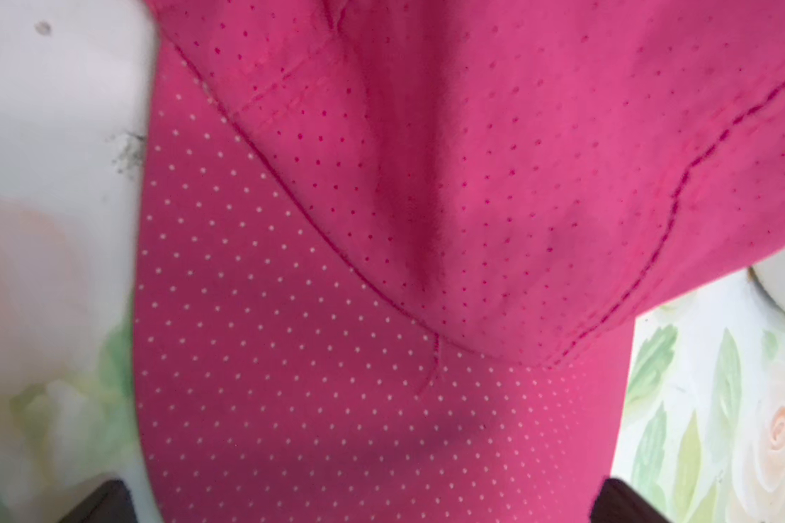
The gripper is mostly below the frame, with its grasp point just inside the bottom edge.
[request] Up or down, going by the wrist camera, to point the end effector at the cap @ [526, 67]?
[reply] Up
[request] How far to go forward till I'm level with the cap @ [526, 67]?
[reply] ~2.4 centimeters
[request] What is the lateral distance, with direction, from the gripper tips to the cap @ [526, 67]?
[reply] Right: 2.7 centimeters
